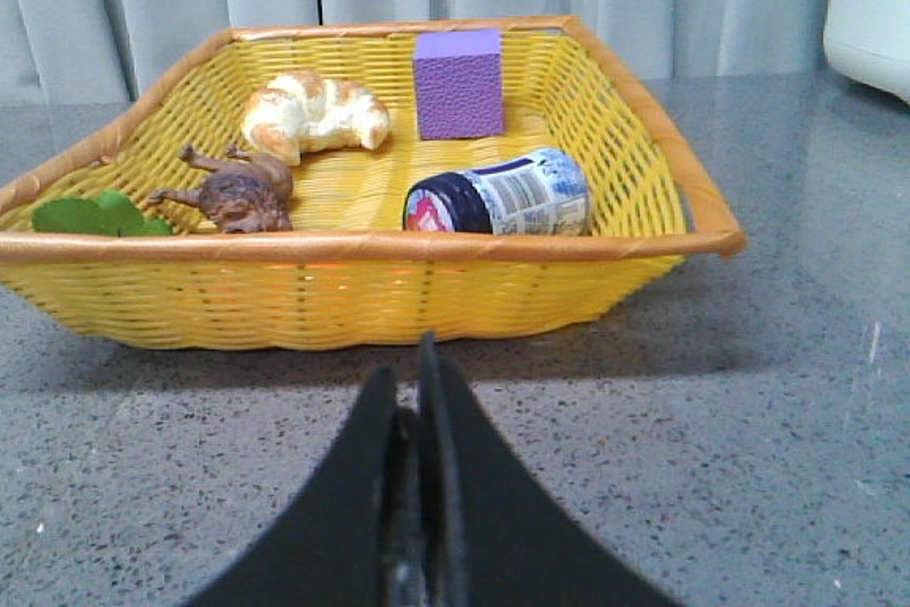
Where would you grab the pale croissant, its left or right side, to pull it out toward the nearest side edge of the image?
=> left
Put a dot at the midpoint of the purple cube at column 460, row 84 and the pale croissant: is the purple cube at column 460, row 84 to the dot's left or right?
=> right
